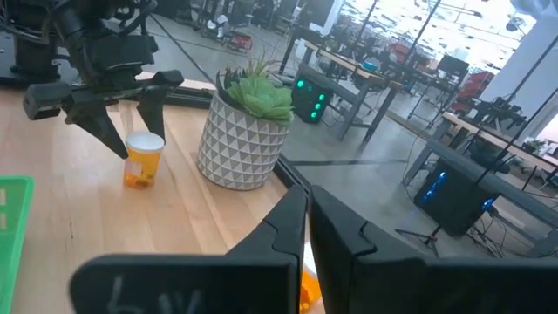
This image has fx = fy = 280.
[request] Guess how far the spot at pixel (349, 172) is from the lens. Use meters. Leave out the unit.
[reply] 2.949
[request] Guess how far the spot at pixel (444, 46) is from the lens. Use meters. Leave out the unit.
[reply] 4.122
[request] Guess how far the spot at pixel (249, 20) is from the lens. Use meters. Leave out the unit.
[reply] 4.340
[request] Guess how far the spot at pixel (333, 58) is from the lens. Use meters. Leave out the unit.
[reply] 3.479
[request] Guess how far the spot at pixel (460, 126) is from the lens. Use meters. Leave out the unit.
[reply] 2.608
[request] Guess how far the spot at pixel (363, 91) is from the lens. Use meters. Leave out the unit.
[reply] 3.513
